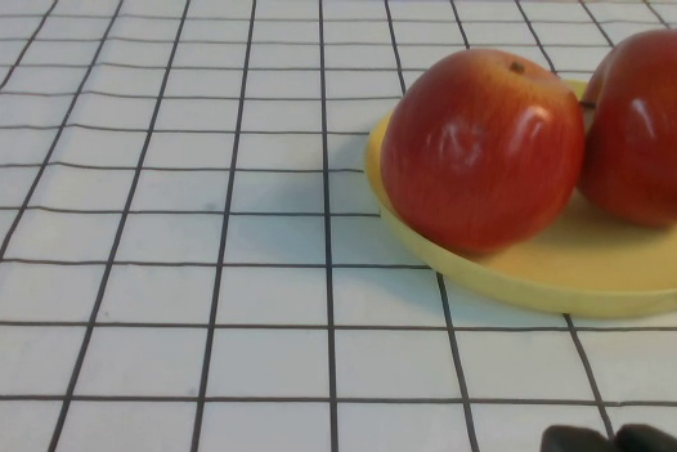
How much is the width of the apple @ column 483, row 144? Around 7.9 centimetres across.
depth from camera for the apple @ column 483, row 144 It's 29.5 centimetres away.
What's the depth to the yellow plate? About 34.0 centimetres from the camera.
